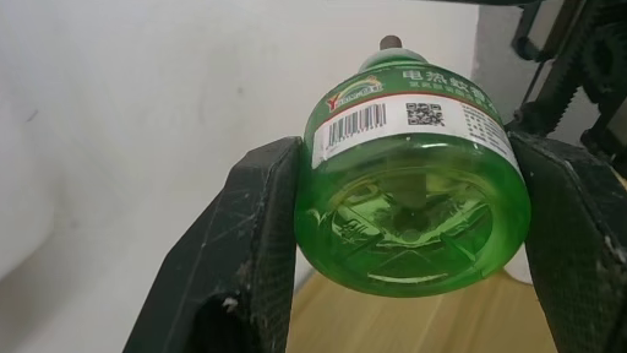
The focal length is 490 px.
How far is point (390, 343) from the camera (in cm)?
36.6
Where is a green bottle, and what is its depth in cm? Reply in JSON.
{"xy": [414, 205], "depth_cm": 8.3}
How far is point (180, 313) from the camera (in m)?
0.056
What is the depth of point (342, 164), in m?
0.078
